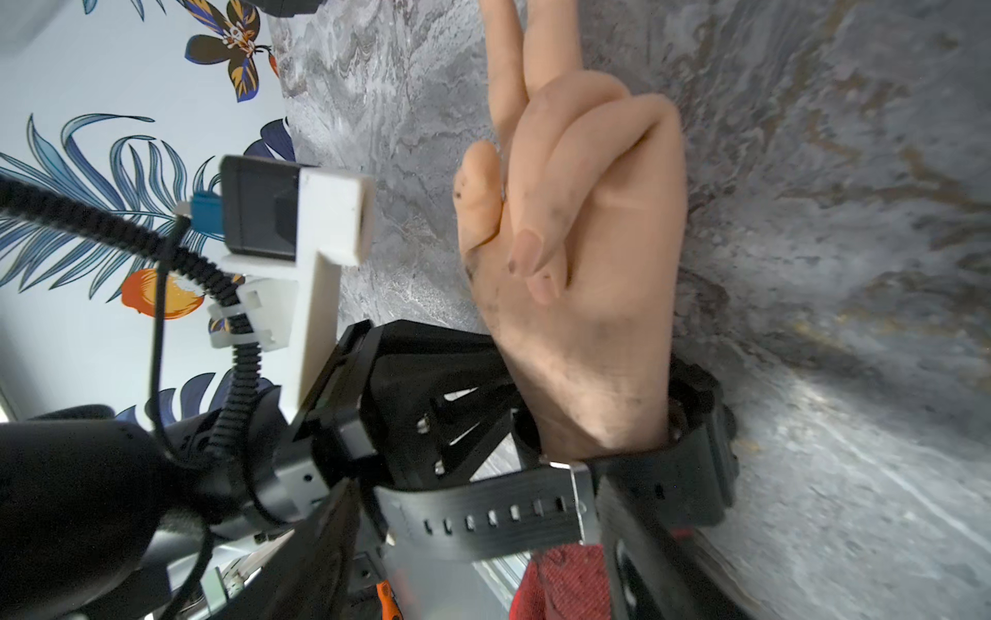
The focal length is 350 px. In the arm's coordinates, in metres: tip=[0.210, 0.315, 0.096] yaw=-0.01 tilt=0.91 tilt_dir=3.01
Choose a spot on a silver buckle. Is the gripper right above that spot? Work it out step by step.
Silver buckle: at (576, 468)
Going straight down, the gripper lands at: (503, 486)
Error right in the image ~ 0.011 m
Error up in the image ~ 0.006 m
Image right, in the arm's axes = (cos(yaw), sin(yaw)) = (cos(-0.01), sin(-0.01)) = (1.000, -0.010)
Image up, in the arm's axes = (-sin(yaw), cos(yaw)) = (0.010, 1.000)
Move = error right * image right + error up * image up = 0.011 * (1.000, -0.010) + 0.006 * (0.010, 1.000) = (0.011, 0.006) m
Goal = tip + move = (0.210, 0.315) + (0.011, 0.006) = (0.221, 0.321) m
Length of the move = sqrt(0.011**2 + 0.006**2) = 0.013 m
Lined up (within 0.02 m)? 0.013 < 0.02, so yes
